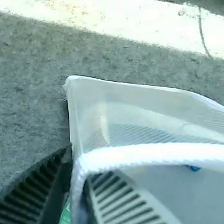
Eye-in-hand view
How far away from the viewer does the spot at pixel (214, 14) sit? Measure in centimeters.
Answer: approx. 36.9 cm
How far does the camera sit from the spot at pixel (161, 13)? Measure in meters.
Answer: approx. 0.359 m
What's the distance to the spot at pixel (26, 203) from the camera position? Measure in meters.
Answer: approx. 0.094 m
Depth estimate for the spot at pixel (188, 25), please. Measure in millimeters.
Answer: approx. 360 mm
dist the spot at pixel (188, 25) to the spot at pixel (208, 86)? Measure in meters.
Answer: approx. 0.078 m
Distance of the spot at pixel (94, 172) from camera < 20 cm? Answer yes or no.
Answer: yes
